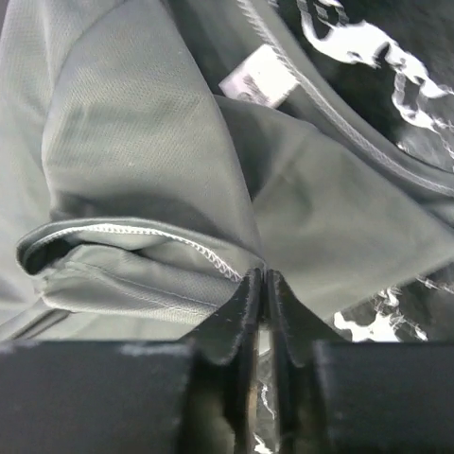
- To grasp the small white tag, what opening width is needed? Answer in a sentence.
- I'd estimate 2.4 cm.
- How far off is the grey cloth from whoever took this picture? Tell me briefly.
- 17.8 cm.
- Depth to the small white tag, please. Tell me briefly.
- 16.7 cm from the camera.
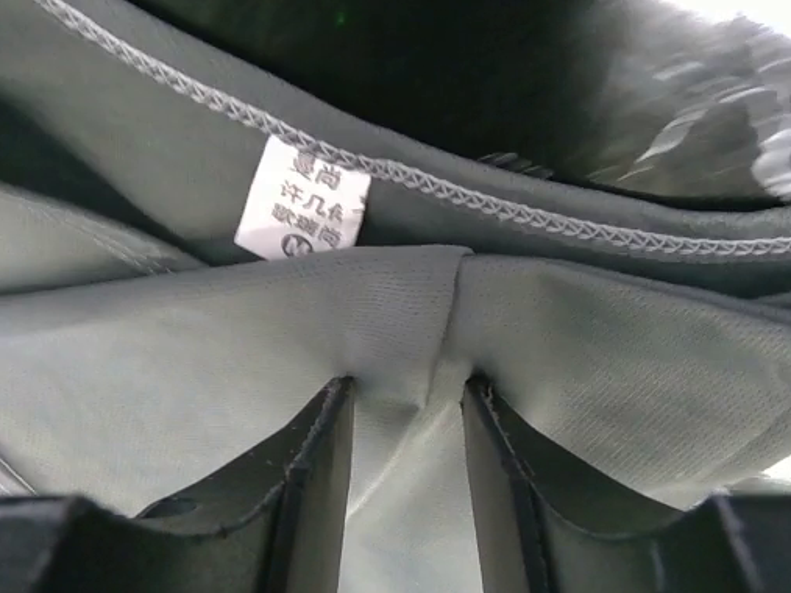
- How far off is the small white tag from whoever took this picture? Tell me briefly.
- 12.1 cm.
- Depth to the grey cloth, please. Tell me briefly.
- 12.4 cm from the camera.
